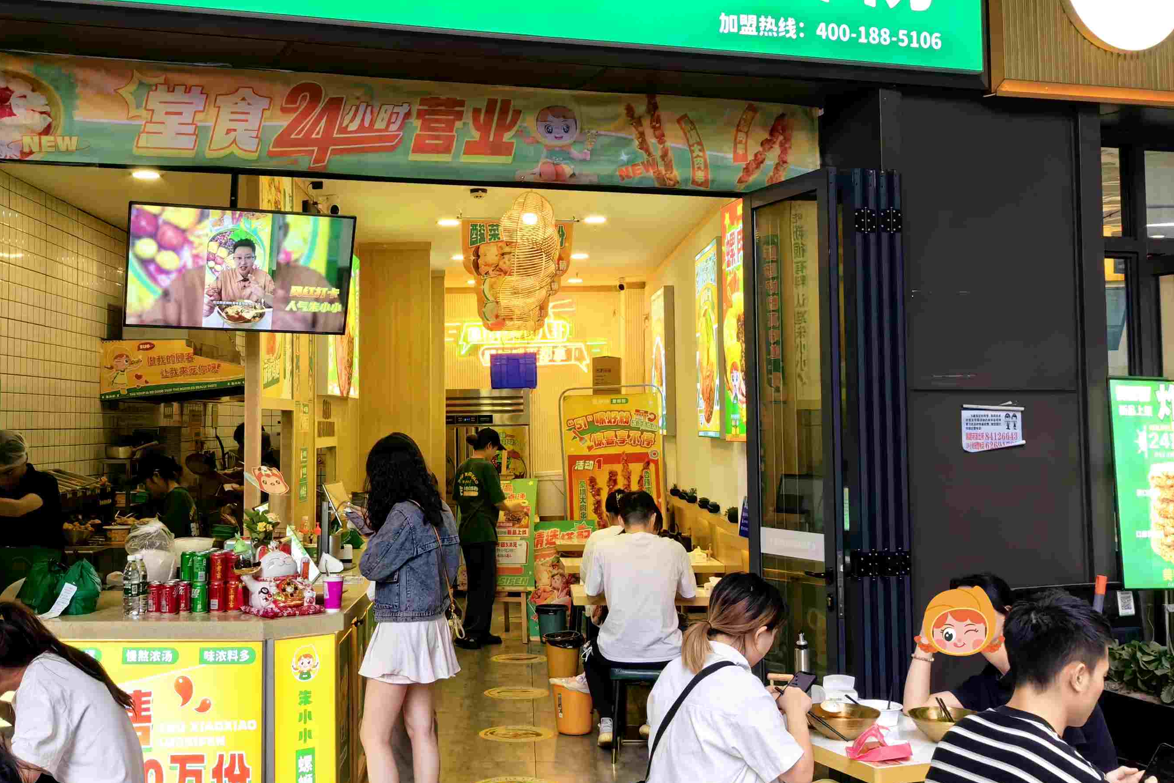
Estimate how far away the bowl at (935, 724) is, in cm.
410.5
